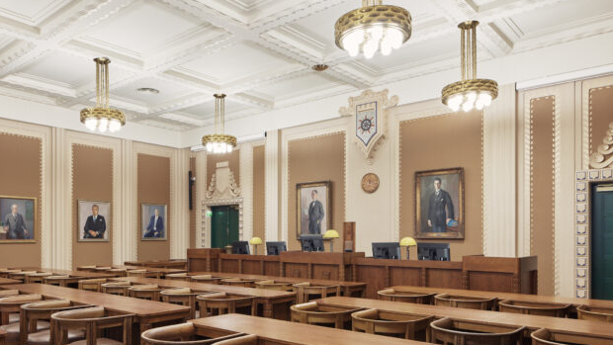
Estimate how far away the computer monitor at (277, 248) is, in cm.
841.4
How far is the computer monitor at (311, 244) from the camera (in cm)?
769.5
